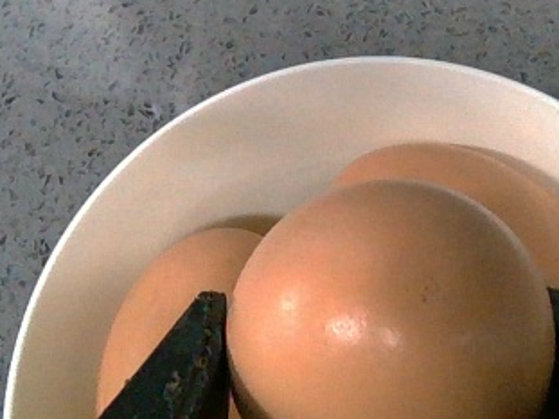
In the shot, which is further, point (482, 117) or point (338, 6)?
point (338, 6)

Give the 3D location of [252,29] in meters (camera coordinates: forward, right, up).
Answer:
(0.210, -0.008, 0.053)

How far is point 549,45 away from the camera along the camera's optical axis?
18.9 centimetres

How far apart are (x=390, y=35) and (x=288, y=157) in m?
0.072

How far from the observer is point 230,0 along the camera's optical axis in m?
0.216

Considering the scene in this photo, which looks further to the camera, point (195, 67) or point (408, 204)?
point (195, 67)

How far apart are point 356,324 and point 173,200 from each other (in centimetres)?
7.2

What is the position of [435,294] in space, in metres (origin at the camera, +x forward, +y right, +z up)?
(0.079, 0.017, -0.009)

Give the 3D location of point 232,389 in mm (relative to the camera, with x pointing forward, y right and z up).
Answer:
(92, -6, -22)

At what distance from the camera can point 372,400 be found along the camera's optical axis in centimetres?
7.8

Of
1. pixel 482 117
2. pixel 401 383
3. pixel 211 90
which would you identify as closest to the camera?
pixel 401 383

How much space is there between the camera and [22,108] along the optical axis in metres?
0.212

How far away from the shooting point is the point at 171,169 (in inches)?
5.53

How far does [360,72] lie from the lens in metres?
0.137

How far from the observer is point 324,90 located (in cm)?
13.9

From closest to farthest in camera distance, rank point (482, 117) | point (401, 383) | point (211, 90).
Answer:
point (401, 383) → point (482, 117) → point (211, 90)

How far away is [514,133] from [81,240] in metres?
0.082

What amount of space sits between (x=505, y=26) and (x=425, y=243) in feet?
0.439

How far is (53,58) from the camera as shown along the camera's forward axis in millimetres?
219

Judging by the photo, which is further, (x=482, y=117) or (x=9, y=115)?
(x=9, y=115)

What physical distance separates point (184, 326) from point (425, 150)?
64mm

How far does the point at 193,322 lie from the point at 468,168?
0.207 ft

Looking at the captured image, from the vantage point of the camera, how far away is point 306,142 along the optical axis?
5.70 inches
